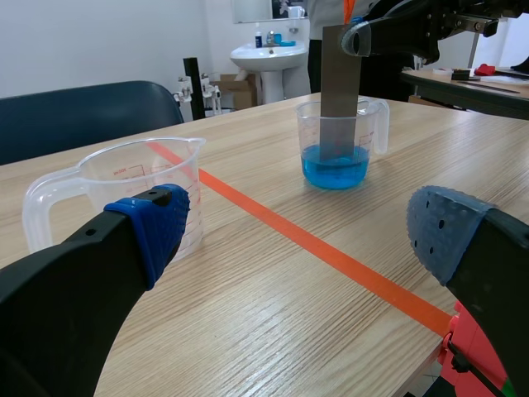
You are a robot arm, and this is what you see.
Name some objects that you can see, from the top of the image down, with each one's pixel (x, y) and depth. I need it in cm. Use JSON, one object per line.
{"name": "metal faucet", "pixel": [270, 40], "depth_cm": 235.2}
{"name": "white pedestal sink", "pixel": [270, 62], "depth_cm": 216.0}
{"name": "cardboard box", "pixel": [245, 93], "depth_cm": 249.1}
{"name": "cardboard box", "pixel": [417, 99], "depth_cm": 111.3}
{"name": "clear plastic measuring cup", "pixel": [371, 123], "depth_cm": 33.5}
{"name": "dark blue chair", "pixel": [33, 126], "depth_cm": 62.7}
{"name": "blue liquid", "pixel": [344, 172], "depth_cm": 35.6}
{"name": "clear plastic measuring cup", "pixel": [110, 174], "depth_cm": 27.0}
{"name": "orange tape strip", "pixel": [436, 319], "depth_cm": 20.7}
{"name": "red object", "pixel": [464, 333], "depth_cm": 17.0}

